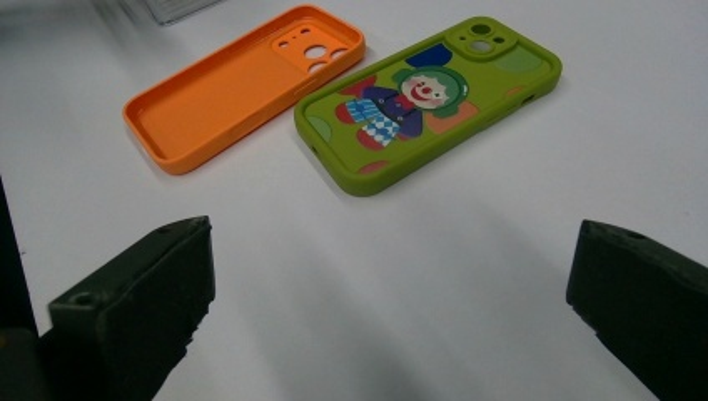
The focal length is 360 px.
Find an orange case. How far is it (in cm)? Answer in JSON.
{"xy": [196, 112], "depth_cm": 23.2}
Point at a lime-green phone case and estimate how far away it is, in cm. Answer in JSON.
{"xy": [384, 119], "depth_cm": 19.8}
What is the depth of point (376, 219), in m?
0.18
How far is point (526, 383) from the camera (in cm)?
13.1
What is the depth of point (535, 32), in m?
0.24
